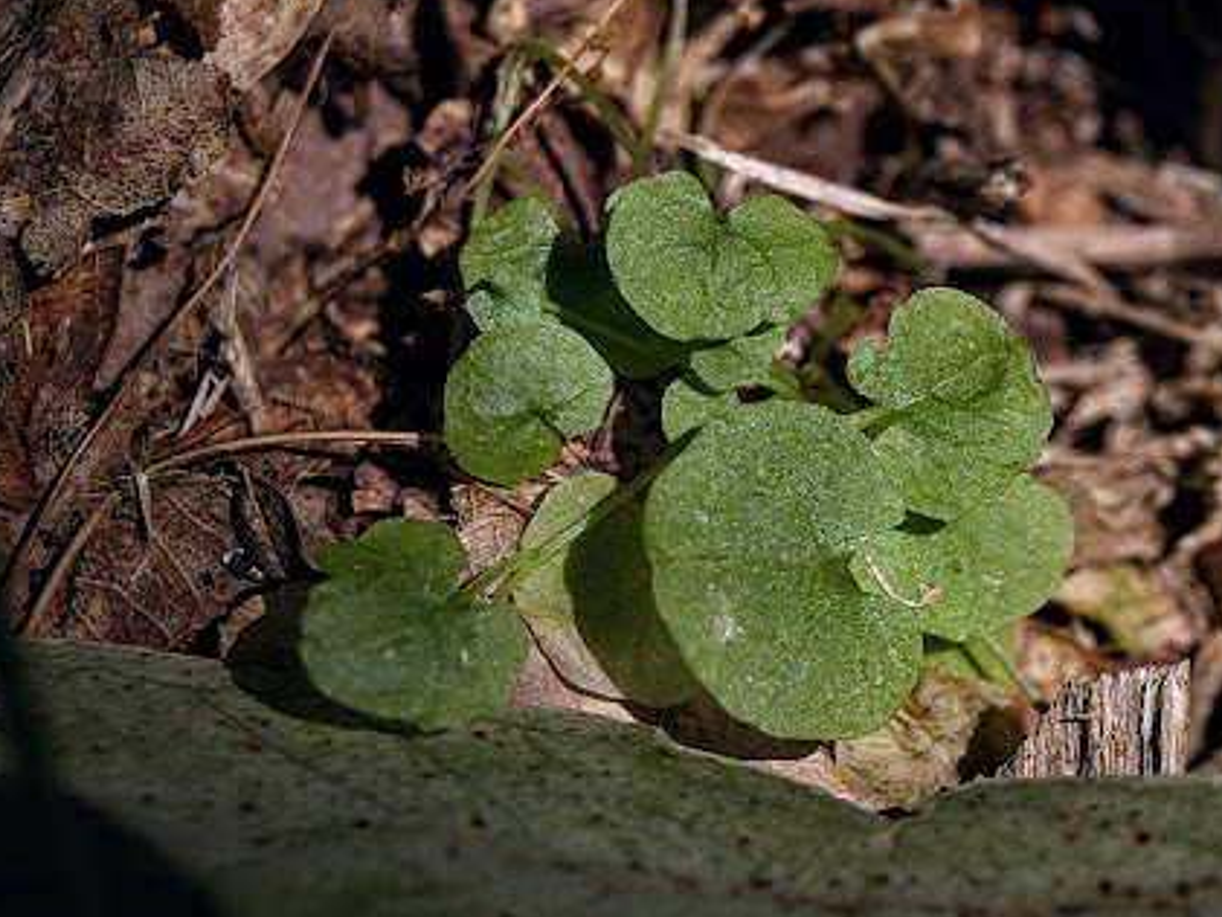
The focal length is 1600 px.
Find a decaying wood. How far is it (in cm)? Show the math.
Pixel: (1110, 726)
Endpoints: (999, 770), (1188, 700)
Size in the image = √((1188 − 999)² + (770 − 700)²) = 202 px
Actual size ≈ 1.5 cm
Depth = focal length × actual size / size in the image = 1600 × 1.5 / 202 = 11.9 cm
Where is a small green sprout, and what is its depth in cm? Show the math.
Pixel: (732, 497)
Endpoints: (320, 555), (1040, 451)
Size in the image = √((1040 − 320)² + (555 − 451)²) = 727 px
Actual size ≈ 5.2 cm
Depth = focal length × actual size / size in the image = 1600 × 5.2 / 727 = 11.4 cm
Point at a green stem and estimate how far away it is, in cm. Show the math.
Pixel: (564, 538)
Endpoints: (465, 599), (692, 436)
Size in the image = √((692 − 465)² + (599 − 436)²) = 279 px
Actual size ≈ 2.0 cm
Depth = focal length × actual size / size in the image = 1600 × 2.0 / 279 = 11.5 cm
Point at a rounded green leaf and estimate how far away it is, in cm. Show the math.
Pixel: (782, 573)
Endpoints: (735, 410), (828, 735)
Size in the image = √((828 − 735)² + (735 − 410)²) = 338 px
Actual size ≈ 2.3 cm
Depth = focal length × actual size / size in the image = 1600 × 2.3 / 338 = 10.9 cm
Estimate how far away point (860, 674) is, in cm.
10.9
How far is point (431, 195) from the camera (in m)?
0.131
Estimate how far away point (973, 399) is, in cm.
11.5
